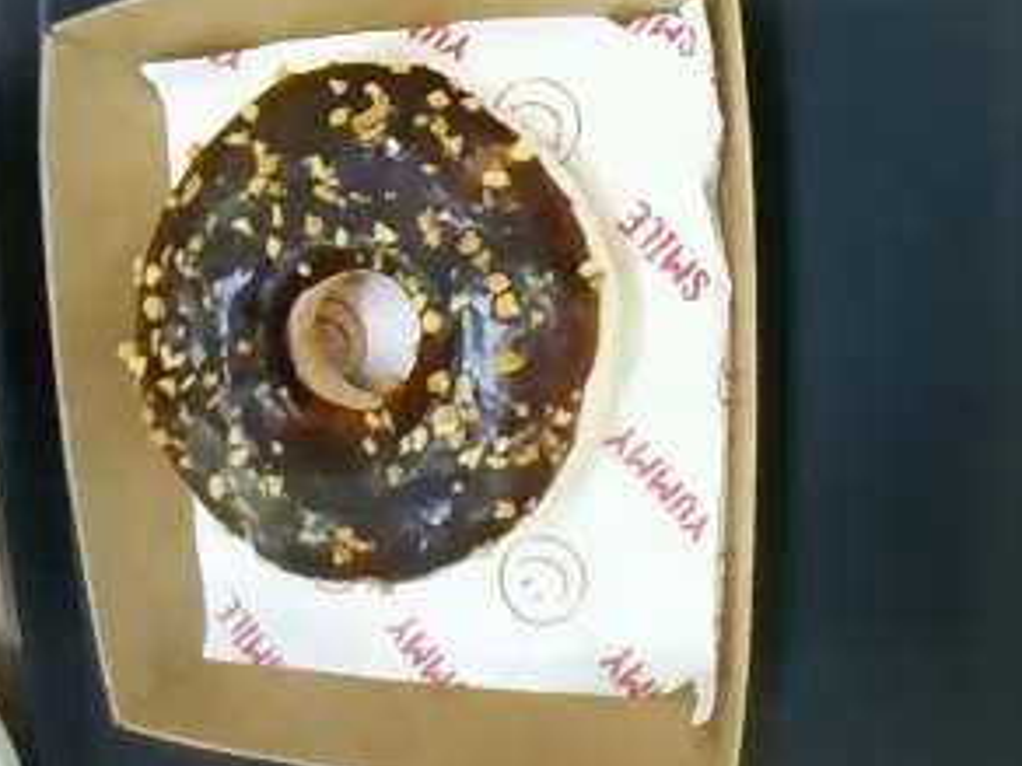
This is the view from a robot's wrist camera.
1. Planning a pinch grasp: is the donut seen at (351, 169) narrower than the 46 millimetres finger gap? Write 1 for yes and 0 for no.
0
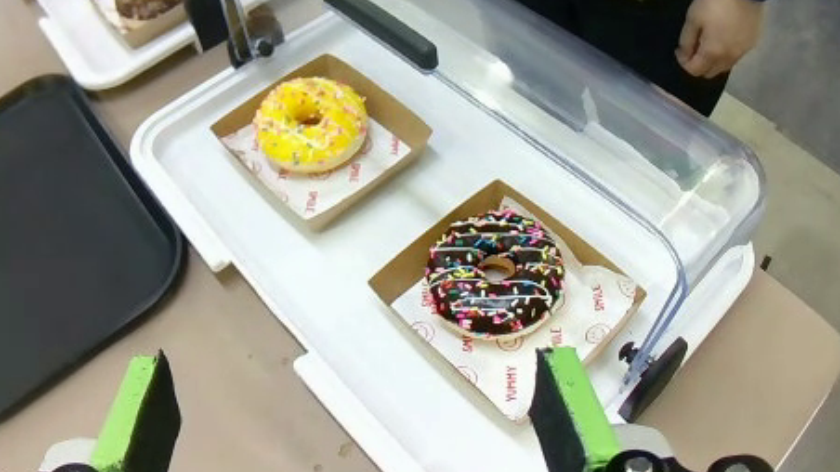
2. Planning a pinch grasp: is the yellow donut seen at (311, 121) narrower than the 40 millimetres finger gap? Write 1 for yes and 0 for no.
0
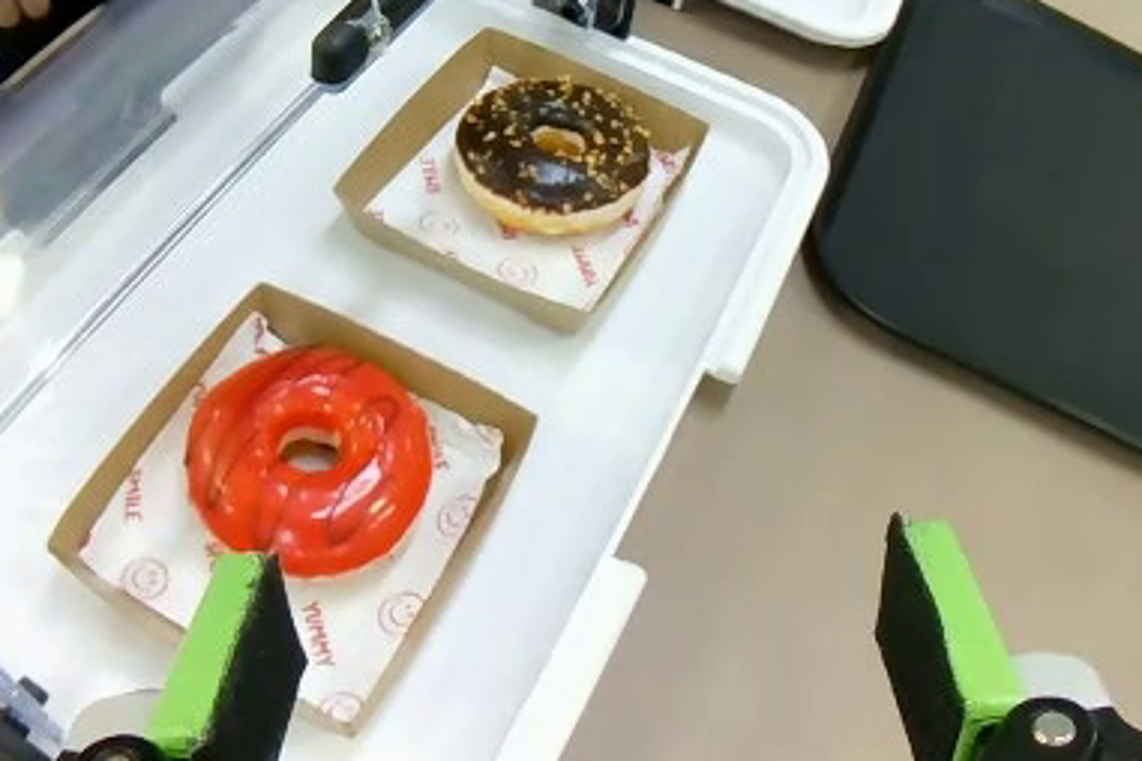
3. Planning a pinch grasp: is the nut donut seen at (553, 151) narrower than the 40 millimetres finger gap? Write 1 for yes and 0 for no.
0
